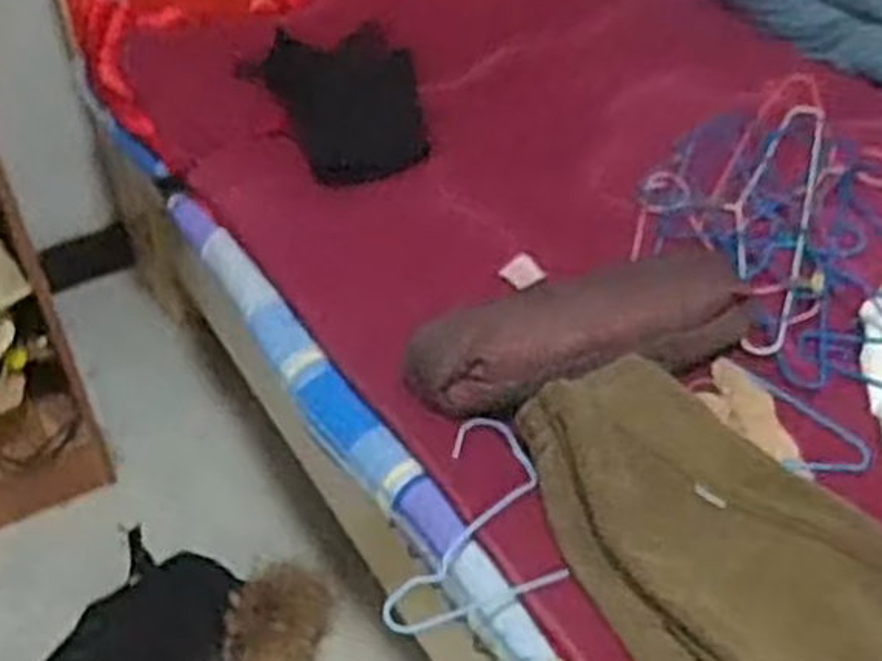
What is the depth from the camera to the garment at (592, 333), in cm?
118.7
